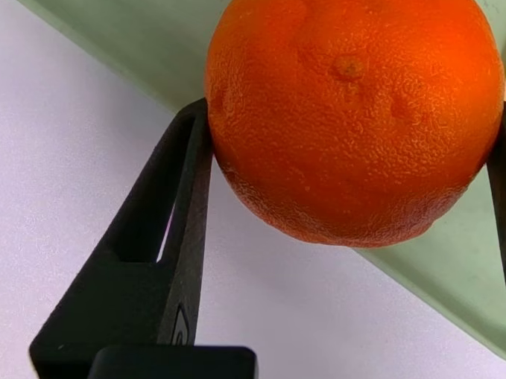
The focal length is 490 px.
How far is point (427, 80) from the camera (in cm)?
9.2
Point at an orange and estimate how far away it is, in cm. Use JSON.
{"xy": [356, 71], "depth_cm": 9.1}
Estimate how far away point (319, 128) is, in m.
0.09
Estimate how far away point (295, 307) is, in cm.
18.0
